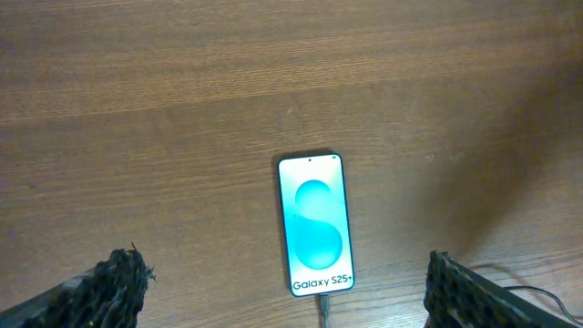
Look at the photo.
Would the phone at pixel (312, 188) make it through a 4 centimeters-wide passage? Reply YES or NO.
NO

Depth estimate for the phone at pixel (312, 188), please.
Looks like 339 millimeters.

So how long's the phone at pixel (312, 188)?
157 millimeters.

